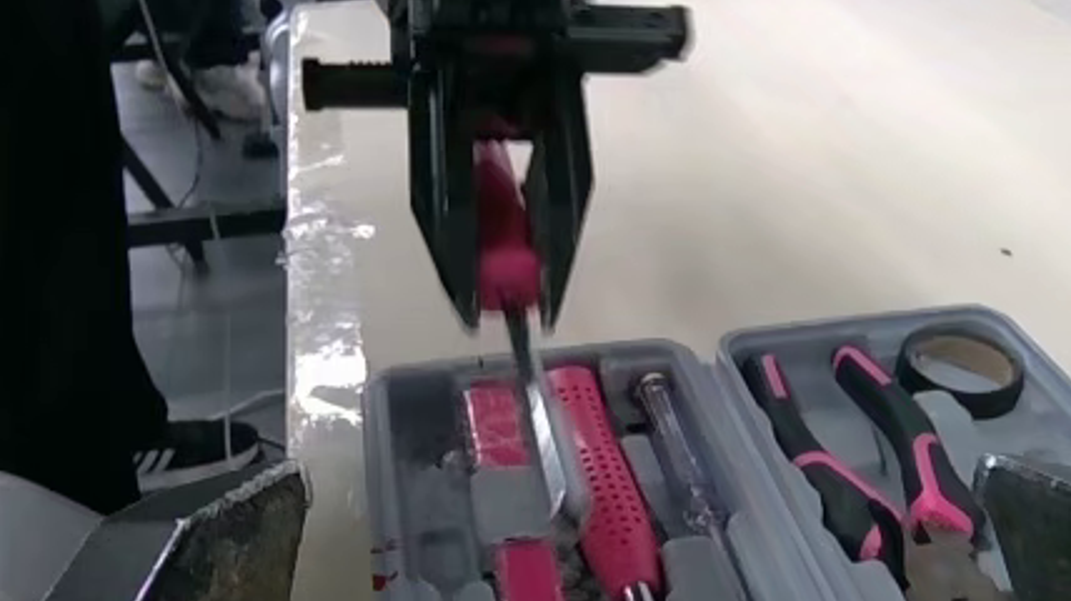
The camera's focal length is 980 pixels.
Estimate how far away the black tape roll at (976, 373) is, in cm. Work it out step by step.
True size ≈ 4.3 cm
Endpoints: (905, 345), (1021, 392)
Apparent size = √((1021 - 905)² + (392 - 345)²) = 125 px
Depth = focal length · true size / apparent size = 980 · 4.3 / 125 = 33.7 cm
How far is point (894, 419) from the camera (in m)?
0.323
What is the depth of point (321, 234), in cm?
46.4
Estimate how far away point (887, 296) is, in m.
0.409
